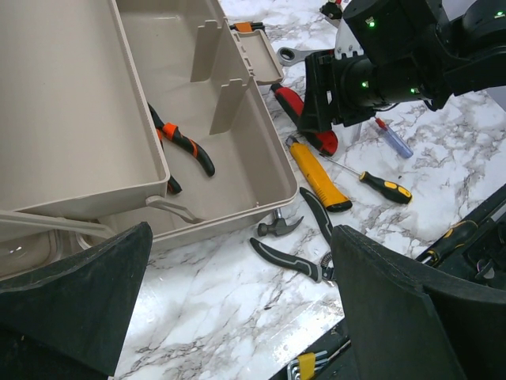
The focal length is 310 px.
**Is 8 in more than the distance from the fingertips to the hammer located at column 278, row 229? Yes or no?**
No.

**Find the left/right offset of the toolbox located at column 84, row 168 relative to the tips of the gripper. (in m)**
Left: 0.128 m.

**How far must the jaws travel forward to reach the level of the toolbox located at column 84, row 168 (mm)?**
Roughly 90 mm.

